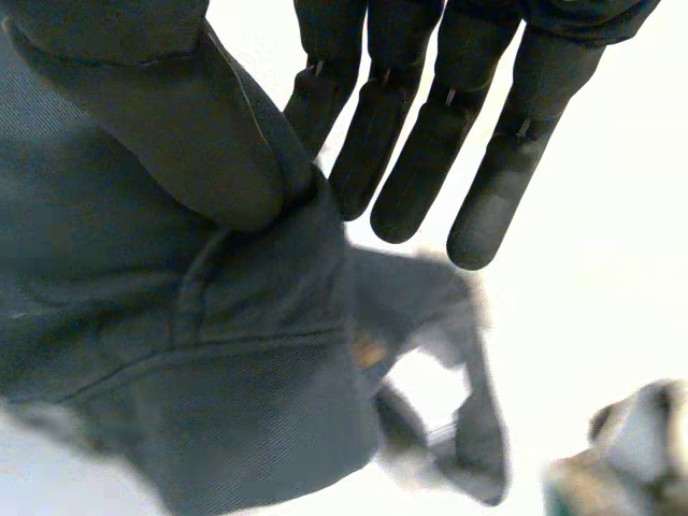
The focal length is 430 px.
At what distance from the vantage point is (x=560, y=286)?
624mm

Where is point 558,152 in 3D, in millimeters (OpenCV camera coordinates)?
(306, -143, 589)

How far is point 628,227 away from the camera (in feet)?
1.882

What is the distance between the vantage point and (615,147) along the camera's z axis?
56.0cm

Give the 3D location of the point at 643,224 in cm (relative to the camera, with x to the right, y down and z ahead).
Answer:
(40.9, -4.1, 56.6)

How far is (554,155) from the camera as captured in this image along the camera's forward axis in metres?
0.593

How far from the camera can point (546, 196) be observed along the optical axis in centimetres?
60.5

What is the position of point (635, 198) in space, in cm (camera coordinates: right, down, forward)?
(39.7, -7.5, 56.3)

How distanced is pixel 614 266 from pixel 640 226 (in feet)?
0.204

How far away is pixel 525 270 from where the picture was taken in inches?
25.09

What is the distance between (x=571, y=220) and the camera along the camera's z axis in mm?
600

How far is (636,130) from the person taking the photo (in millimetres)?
543

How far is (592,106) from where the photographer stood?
0.557m
